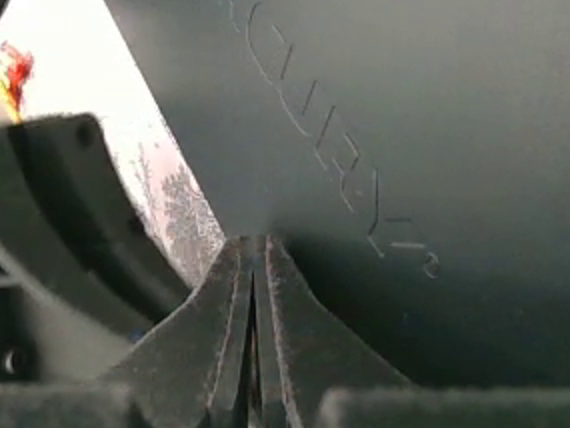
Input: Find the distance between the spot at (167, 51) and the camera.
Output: approximately 176 mm
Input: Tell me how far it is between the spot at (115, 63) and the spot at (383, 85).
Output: approximately 200 mm
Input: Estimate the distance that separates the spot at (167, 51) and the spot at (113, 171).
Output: approximately 70 mm
